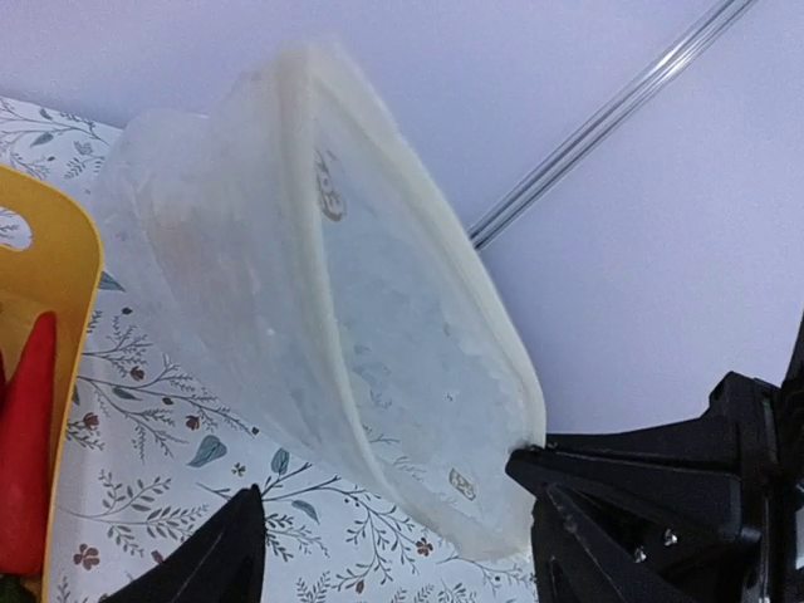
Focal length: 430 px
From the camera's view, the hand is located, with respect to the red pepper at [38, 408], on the right.
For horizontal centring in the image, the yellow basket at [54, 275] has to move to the right.
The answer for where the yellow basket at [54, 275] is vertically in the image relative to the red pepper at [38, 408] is up.
